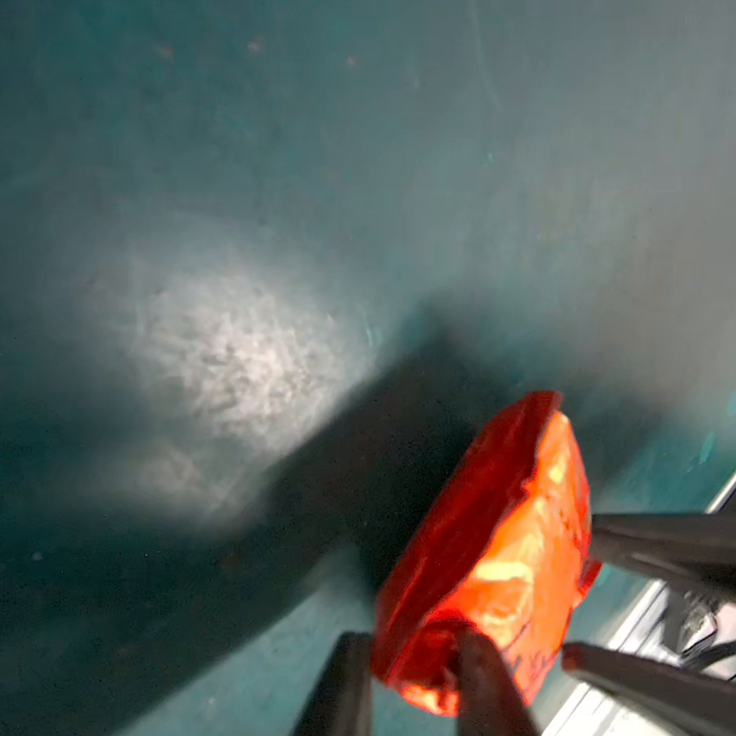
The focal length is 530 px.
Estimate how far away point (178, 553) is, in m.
0.081
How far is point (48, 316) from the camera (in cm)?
6.1
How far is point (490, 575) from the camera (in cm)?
8.9
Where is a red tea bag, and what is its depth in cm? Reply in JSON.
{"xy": [497, 570], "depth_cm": 9.0}
